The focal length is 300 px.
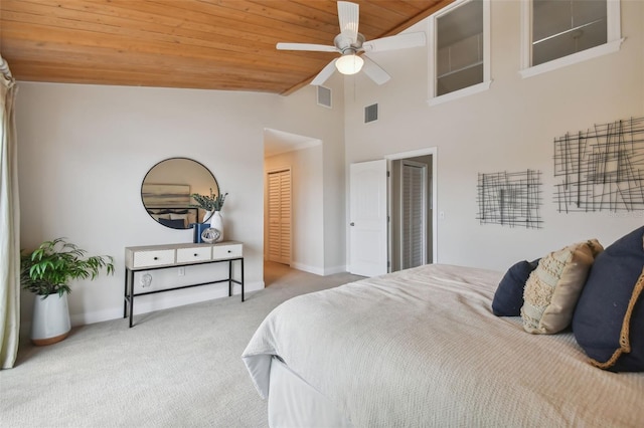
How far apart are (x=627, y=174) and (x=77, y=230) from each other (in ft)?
17.9

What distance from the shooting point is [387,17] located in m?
2.55

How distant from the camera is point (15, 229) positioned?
2.34 m

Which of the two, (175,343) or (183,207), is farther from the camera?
(183,207)

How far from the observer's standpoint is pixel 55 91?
2955 mm

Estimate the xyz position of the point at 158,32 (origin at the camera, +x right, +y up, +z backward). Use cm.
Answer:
(-125, 139, -229)

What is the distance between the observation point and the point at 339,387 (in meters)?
1.12

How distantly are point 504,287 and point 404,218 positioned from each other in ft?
13.3

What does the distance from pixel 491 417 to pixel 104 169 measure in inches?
149

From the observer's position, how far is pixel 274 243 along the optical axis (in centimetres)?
651

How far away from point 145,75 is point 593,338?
151 inches

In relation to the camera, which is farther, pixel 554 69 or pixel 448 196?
pixel 448 196

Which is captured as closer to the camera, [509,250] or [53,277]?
[53,277]

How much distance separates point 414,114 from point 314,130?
160cm

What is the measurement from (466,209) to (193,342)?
3.56 m

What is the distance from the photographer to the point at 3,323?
2176mm

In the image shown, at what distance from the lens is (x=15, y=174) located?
93.6 inches

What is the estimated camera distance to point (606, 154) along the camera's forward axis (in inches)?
118

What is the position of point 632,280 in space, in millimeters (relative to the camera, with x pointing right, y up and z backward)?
(960, -207, -928)

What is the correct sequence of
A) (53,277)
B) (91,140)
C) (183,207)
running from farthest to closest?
(183,207)
(91,140)
(53,277)

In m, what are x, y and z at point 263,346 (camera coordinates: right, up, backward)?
(-0.30, -0.67, -1.52)

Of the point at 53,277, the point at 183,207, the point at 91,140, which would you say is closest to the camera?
the point at 53,277

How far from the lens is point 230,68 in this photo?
313 centimetres
